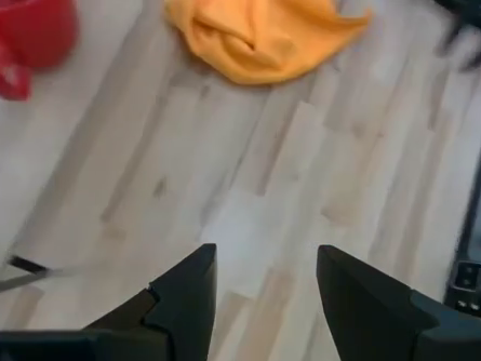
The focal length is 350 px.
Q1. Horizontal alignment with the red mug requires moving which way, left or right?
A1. Left.

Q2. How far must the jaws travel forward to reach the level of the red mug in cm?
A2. About 14.2 centimetres.

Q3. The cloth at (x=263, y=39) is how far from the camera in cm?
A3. About 45.7 centimetres.

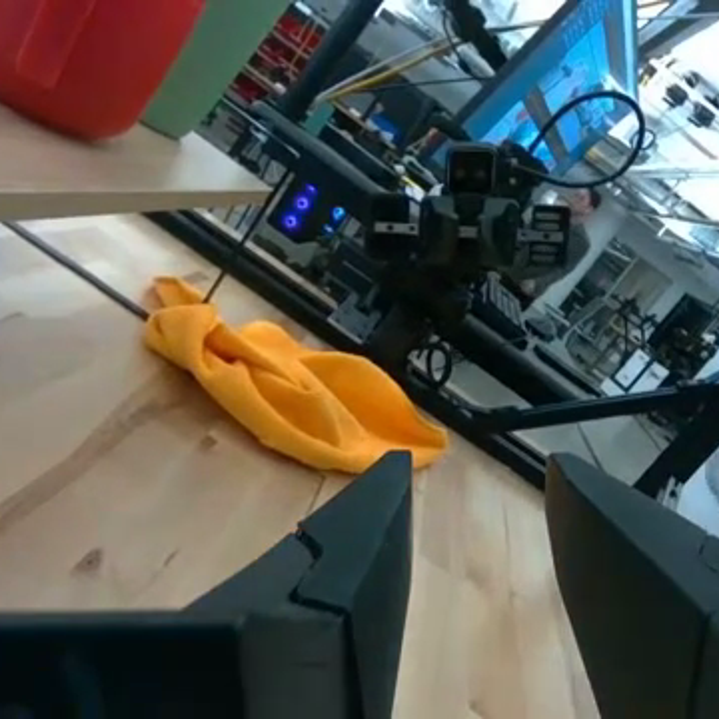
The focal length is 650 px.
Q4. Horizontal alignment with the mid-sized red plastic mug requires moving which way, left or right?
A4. Left.

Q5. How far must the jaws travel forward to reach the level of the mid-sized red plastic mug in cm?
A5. About 20.2 centimetres.

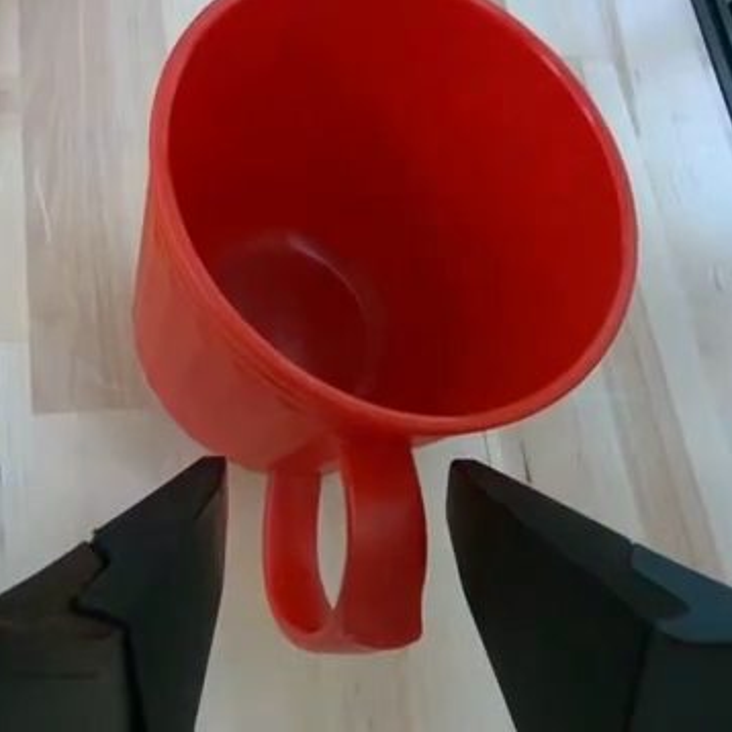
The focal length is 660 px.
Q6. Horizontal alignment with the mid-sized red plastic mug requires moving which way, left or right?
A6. Right.

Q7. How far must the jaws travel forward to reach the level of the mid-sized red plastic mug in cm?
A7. About 7.6 centimetres.

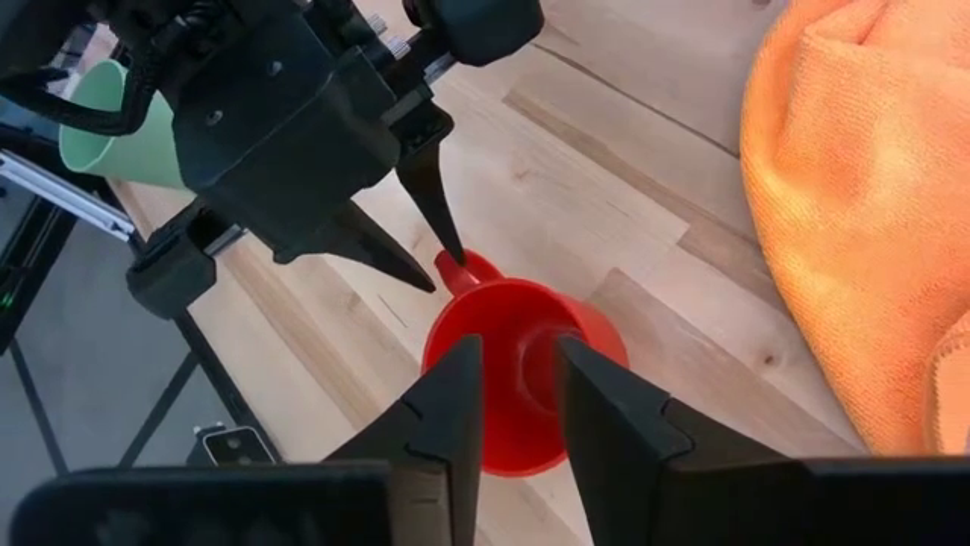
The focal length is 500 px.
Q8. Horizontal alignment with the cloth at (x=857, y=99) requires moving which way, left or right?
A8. Right.

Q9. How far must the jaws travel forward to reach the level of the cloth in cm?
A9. About 12.2 centimetres.

